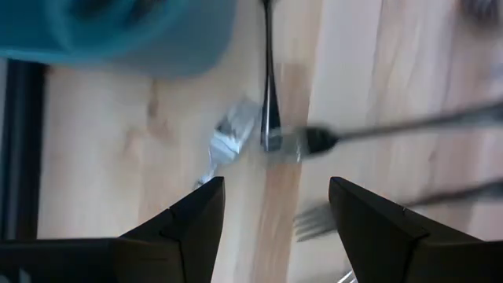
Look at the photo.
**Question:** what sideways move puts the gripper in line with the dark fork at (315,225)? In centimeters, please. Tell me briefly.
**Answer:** Should be 3.7 centimeters to the right.

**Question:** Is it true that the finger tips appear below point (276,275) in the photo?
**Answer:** No.

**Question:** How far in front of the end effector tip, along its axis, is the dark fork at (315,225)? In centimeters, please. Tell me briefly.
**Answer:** About 6.6 centimeters along the axis.

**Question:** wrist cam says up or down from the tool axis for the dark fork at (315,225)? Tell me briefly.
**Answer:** Nudge it down.

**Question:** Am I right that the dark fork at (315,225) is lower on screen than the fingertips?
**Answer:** Yes.

